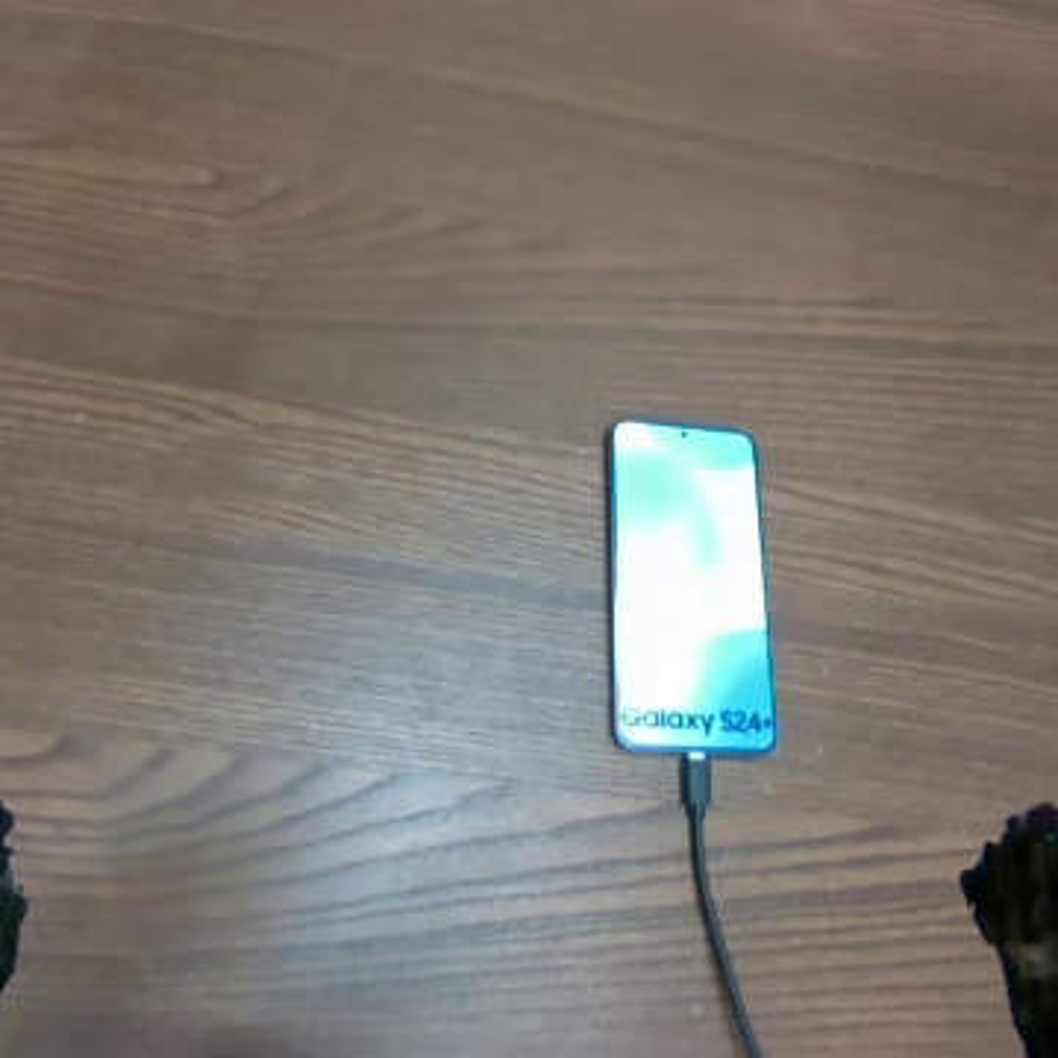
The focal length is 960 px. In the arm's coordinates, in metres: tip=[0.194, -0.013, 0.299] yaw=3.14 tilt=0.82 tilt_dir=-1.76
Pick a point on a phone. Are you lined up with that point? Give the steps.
Phone: at (695, 700)
Spot straight below the gripper: (312, 870)
Gap right in the picture: about 0.166 m
Gap up in the picture: about 0.074 m
Picture right, in the arm's axes = (cos(yaw), sin(yaw)) = (cos(3.14), sin(3.14)) = (-1.000, 0.002)
Picture up, in the arm's axes = (-sin(yaw), cos(yaw)) = (-0.002, -1.000)
Move = gap right * picture right + gap up * picture up = 0.166 * (-1.000, 0.002) + 0.074 * (-0.002, -1.000) = (-0.166, -0.074) m
New position = tip + move = (0.194, -0.013) + (-0.166, -0.074) = (0.028, -0.087) m
Length of the move = sqrt((-0.166)^2 + (-0.074)^2) = 0.182 m
Lined up (within 0.02 m)? 0.182 >= 0.02, so no
